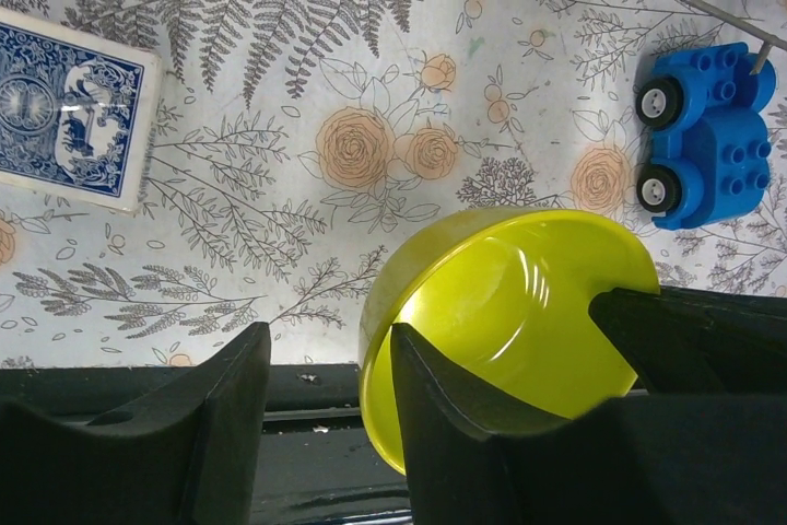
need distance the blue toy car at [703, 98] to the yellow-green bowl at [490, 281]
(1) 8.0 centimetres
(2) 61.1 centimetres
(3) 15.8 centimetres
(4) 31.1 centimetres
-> (3)
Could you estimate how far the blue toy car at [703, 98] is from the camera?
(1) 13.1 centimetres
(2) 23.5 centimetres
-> (2)
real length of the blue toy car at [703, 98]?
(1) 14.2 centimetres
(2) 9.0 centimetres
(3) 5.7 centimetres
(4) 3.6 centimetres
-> (2)
